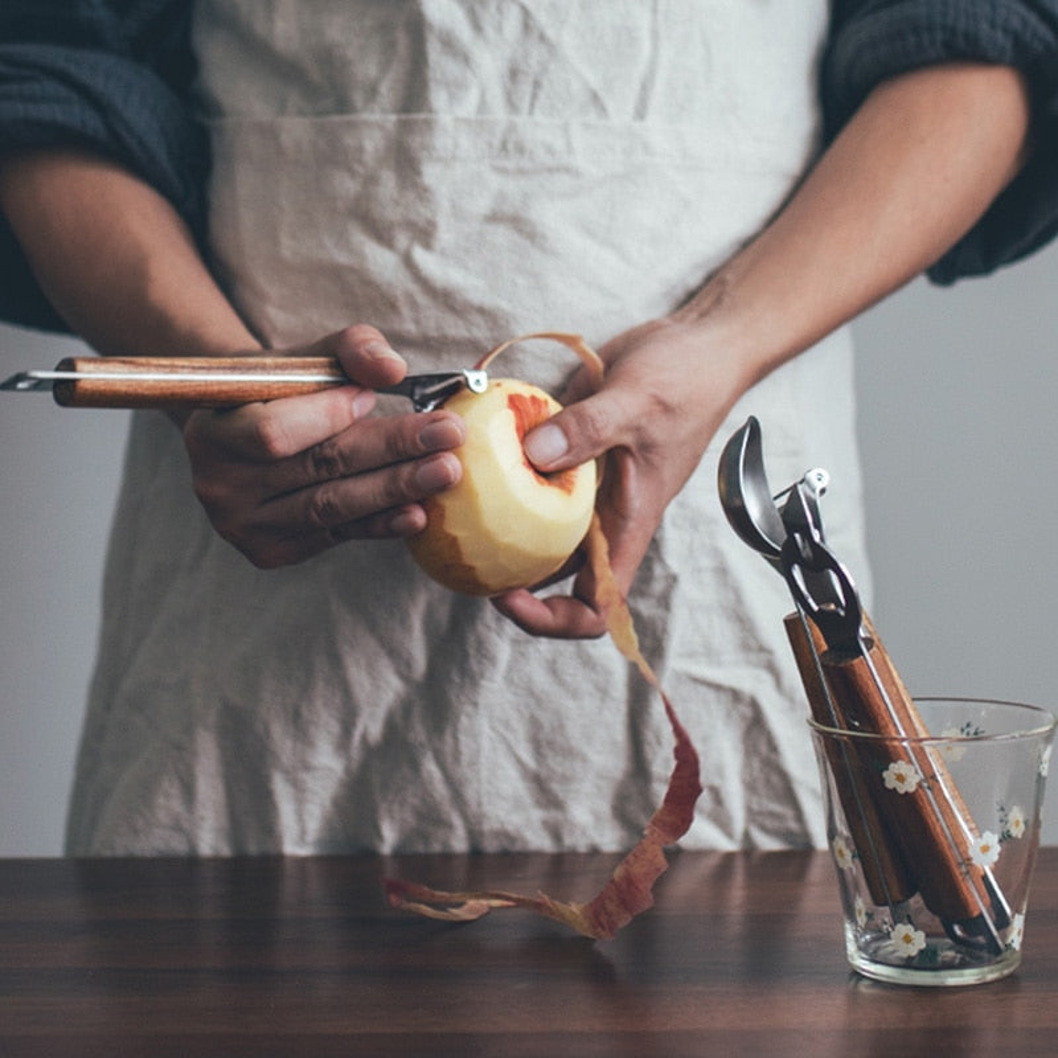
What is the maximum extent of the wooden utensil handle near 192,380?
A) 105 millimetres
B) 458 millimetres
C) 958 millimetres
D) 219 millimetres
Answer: A)
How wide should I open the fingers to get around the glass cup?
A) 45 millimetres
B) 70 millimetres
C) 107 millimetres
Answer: B)
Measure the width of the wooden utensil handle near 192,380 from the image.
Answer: 17 millimetres
